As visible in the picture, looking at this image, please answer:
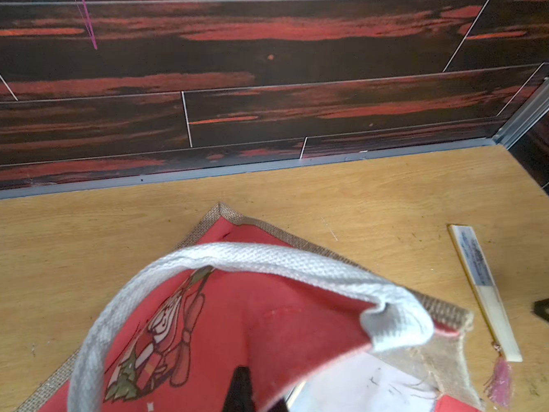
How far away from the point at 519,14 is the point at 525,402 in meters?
0.52

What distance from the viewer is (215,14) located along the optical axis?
34.9cm

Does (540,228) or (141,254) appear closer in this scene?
(141,254)

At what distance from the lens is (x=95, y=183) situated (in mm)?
482

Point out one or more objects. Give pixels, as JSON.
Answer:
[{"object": "white rope handle", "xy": [230, 260]}]

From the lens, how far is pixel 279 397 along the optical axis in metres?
0.07

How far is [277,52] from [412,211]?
1.152ft

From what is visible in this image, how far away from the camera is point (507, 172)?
629 millimetres

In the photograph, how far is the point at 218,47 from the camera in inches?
14.89

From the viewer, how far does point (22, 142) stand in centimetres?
40.4

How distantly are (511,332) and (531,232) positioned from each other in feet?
0.69

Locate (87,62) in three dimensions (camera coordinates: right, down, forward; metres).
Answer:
(-0.240, -0.172, 0.346)

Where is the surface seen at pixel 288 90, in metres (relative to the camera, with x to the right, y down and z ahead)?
(0.021, -0.171, 0.461)

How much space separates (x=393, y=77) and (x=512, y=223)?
0.34m

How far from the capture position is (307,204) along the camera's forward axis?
514mm

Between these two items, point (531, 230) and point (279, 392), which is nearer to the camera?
point (279, 392)

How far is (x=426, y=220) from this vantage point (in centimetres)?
52.9

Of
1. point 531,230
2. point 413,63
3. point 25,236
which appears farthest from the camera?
point 531,230
